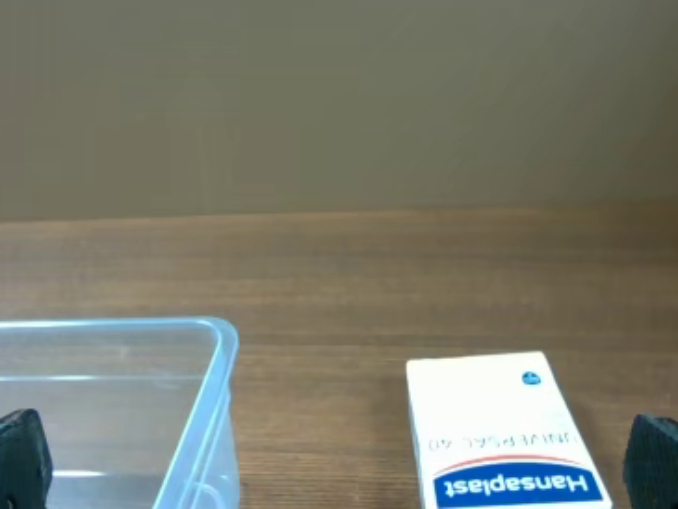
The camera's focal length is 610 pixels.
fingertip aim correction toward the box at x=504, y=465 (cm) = 7 right and 15 down
